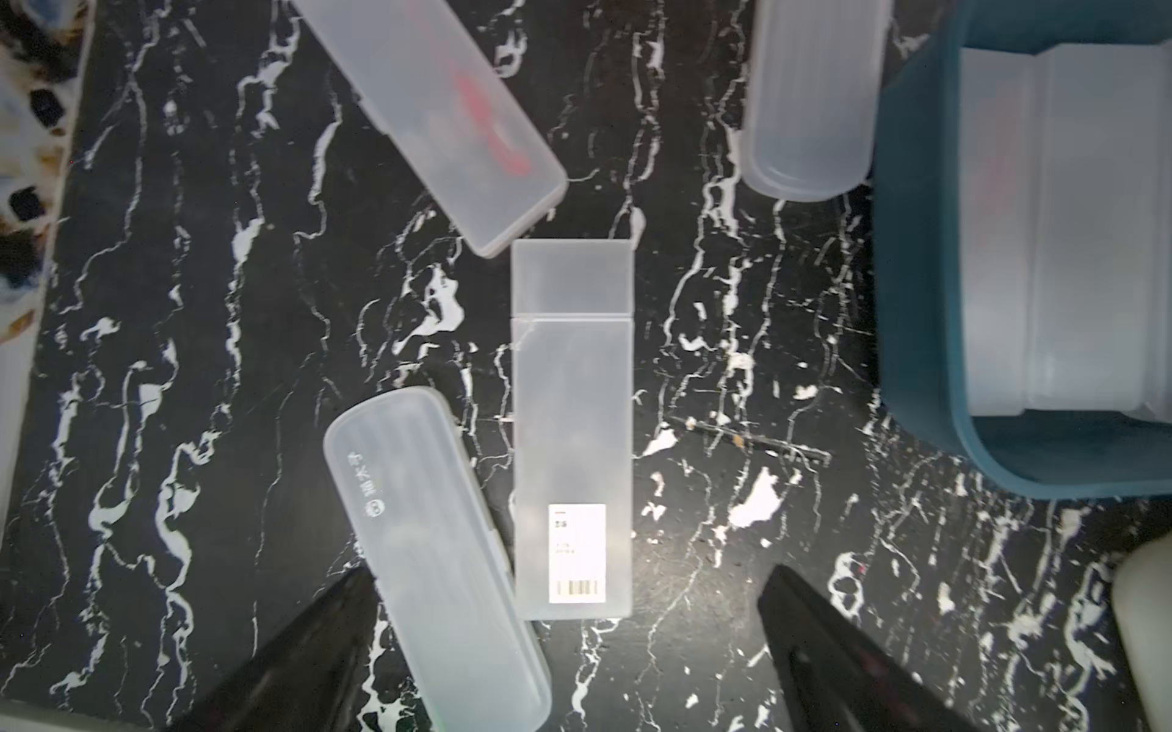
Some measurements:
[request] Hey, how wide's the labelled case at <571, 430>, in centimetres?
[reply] Approximately 6.9 cm
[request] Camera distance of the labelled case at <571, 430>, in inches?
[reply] Approximately 9.4 in
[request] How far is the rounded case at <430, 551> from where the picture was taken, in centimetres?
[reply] Approximately 24.8 cm
